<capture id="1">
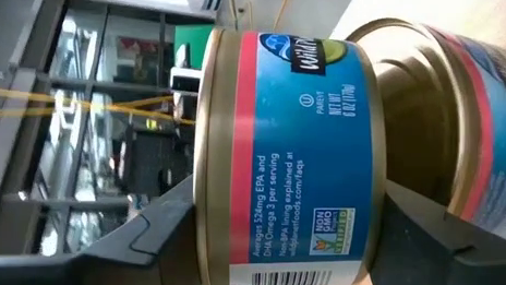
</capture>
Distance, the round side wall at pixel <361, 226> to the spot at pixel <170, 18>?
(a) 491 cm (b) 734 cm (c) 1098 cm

a

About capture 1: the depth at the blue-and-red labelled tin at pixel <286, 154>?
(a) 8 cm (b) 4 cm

a

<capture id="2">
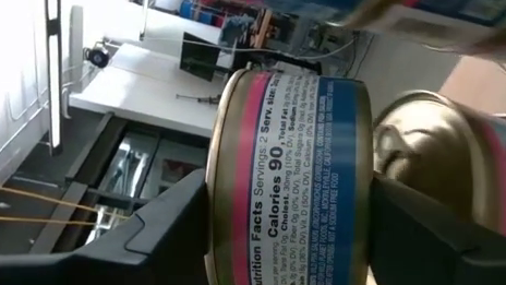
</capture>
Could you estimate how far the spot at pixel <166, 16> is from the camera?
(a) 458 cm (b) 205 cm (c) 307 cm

a

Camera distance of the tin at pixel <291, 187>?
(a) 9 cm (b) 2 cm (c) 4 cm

a

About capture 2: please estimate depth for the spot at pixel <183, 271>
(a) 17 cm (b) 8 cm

b

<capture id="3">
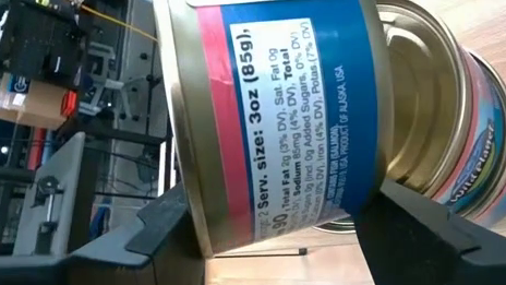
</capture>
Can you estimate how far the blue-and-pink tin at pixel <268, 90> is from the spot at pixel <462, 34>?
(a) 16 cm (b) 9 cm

a

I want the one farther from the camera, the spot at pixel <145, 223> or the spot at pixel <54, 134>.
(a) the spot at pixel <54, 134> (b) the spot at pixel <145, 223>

a

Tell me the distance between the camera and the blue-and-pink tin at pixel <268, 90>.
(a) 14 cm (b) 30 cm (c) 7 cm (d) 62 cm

c

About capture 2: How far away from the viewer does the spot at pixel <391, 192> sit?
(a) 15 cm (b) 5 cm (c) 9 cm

c

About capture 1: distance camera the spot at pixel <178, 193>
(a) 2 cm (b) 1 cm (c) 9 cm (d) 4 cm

c

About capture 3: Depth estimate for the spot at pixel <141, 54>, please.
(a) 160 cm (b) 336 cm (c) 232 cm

b

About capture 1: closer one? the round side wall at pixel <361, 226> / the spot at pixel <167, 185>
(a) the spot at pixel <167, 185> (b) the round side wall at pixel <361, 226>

b

